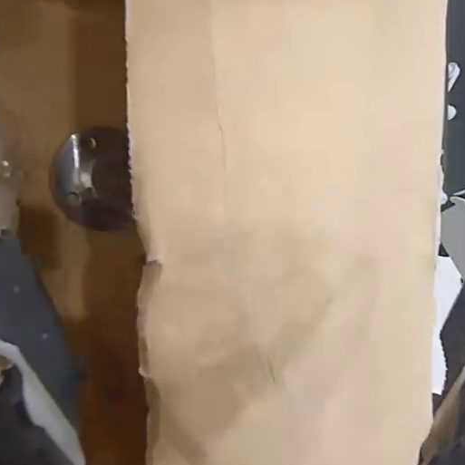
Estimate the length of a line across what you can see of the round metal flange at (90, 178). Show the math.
Real size ≈ 5.4 cm
Edges: (88, 129), (92, 228)
Size in pixels = √((92 − 88)² + (228 − 129)²) = 99 px
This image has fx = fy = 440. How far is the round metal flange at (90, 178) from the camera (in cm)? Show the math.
Distance from the camera = focal length × real size / size in pixels = 440 × 5.4 / 99 = 24.0 cm
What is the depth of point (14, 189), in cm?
21.3
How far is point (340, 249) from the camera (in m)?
0.154
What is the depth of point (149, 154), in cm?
12.3
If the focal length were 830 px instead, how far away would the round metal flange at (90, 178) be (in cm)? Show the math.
Distance from the camera = focal length × real size / size in pixels = 830 × 5.4 / 99 = 45.3 cm
